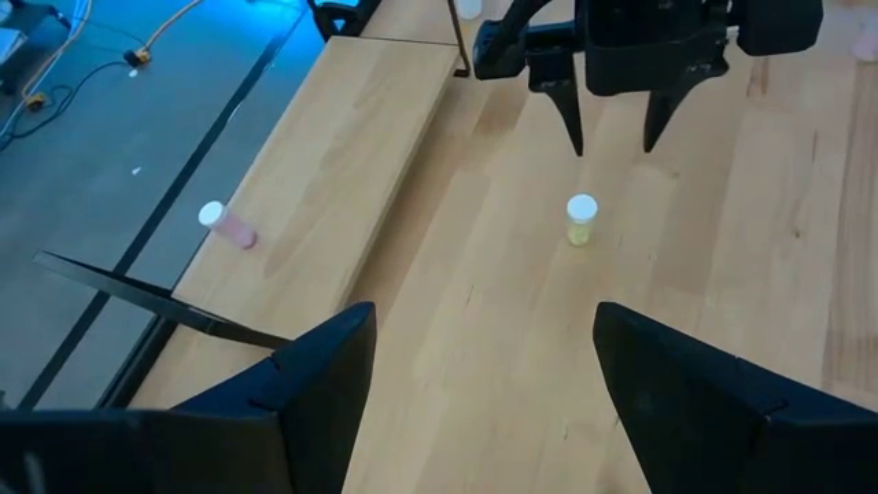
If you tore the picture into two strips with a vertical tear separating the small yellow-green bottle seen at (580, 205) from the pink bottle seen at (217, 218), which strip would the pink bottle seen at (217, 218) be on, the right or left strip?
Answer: left
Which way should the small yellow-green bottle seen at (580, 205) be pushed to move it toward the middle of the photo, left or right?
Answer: left
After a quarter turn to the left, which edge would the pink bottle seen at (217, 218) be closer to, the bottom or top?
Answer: bottom
